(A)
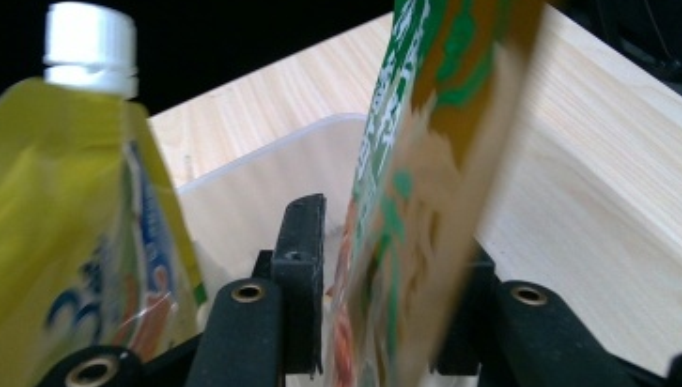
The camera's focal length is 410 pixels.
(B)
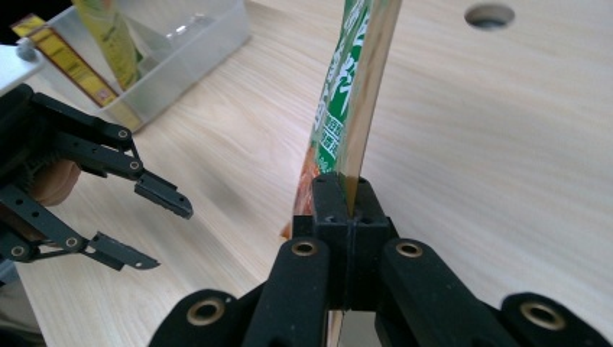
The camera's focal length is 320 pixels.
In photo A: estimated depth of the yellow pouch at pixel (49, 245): 9 centimetres
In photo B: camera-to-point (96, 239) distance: 18 centimetres
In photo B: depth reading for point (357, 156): 9 centimetres
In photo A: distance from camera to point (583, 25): 114 centimetres
